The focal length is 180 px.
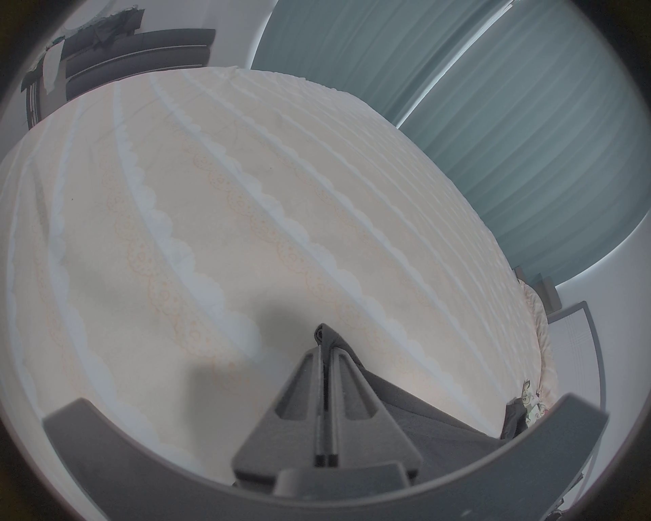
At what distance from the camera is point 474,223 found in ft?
1.789

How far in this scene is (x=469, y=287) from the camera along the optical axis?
0.249 meters

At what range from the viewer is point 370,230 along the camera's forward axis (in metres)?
0.179

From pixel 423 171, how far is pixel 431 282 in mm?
439

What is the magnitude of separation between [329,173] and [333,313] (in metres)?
0.161

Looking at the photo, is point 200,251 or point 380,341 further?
point 380,341

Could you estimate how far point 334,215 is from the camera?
16.3cm

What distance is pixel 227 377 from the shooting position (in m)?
0.072

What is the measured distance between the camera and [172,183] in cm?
10.1

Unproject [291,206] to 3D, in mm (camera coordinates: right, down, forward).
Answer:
(-28, -46, 144)

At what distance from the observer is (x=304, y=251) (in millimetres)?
129

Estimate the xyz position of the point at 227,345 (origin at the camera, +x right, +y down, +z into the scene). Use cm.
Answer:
(-5.1, 4.4, 7.9)

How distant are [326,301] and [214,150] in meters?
0.170

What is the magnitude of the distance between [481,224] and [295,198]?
943mm

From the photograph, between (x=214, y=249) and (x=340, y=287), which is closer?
(x=214, y=249)

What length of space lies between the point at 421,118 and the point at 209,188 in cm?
133.0

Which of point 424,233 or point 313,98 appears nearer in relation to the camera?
point 424,233

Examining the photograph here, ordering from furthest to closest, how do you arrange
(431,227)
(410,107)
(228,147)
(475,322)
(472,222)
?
(410,107), (472,222), (431,227), (475,322), (228,147)

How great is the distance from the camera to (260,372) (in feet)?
0.263

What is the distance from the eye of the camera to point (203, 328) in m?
0.077

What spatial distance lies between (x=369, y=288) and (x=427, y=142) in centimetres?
128.5

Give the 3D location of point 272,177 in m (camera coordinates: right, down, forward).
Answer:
(-0.049, -0.077, 0.150)

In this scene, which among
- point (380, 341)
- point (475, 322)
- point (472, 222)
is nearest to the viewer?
point (380, 341)
